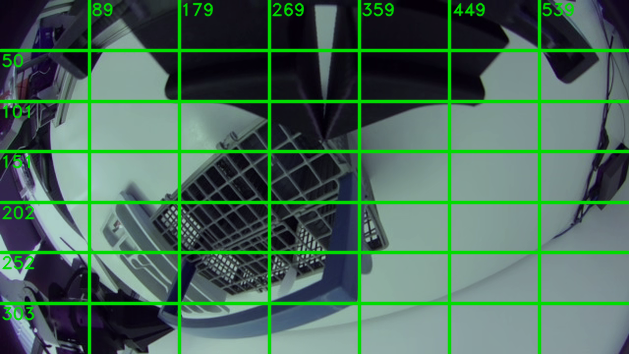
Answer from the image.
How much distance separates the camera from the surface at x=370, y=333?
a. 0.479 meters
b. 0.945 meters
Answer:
a
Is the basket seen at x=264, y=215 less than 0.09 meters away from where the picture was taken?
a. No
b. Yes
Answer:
a
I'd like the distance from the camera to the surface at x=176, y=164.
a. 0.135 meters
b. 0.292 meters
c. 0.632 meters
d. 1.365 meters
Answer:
b
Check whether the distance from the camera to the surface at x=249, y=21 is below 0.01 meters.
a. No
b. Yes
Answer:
a
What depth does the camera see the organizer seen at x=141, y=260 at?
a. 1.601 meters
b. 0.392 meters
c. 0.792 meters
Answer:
b
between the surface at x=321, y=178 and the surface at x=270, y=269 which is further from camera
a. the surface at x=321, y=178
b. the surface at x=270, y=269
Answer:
b
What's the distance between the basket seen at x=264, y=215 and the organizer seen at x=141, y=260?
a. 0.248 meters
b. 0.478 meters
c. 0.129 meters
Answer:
b
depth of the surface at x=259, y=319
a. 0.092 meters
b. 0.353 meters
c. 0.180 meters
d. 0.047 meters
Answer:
a
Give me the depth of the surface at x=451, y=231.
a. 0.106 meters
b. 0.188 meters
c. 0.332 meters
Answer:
c
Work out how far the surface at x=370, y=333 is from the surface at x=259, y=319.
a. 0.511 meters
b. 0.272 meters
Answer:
a
